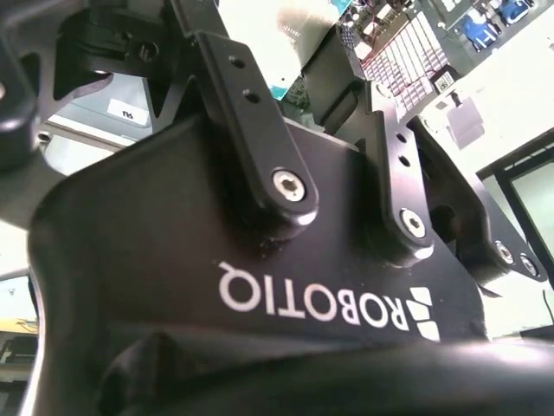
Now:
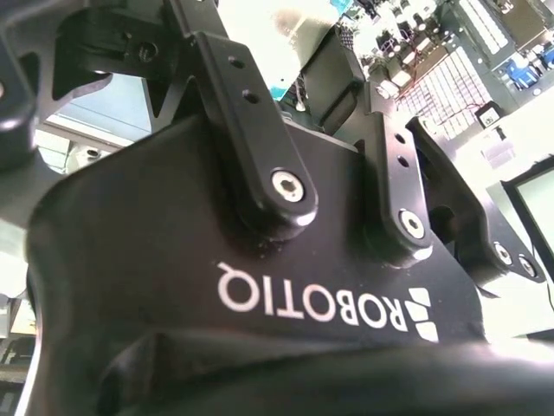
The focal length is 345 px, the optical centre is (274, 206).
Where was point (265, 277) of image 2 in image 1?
moved
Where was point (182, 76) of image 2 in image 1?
on the gripper
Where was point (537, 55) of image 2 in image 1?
[495, 10]
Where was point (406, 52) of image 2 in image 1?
[367, 21]
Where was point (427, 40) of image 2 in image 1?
[387, 7]
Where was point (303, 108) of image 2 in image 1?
hidden
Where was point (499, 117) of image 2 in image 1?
[454, 81]
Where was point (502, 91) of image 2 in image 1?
[460, 54]
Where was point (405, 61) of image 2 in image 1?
[366, 31]
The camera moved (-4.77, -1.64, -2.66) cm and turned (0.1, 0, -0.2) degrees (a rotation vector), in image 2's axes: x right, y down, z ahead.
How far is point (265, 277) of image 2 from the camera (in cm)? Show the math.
Match in image 1: it moved, so can't triangulate
Estimated depth ≈ 7.7 cm
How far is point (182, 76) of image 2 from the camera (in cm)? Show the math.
Match in image 1: it moves with the camera, so can't triangulate
Estimated depth ≈ 11.3 cm
